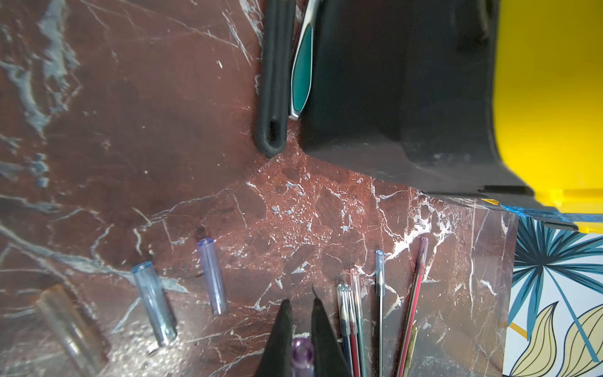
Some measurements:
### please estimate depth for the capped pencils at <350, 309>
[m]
0.210 meters.

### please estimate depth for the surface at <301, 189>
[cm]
18.4 centimeters.

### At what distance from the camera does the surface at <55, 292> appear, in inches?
4.0 inches.

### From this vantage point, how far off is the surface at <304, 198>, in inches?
7.3 inches.

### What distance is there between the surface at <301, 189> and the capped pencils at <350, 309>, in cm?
12.5 centimeters.

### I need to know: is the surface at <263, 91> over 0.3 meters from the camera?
No.

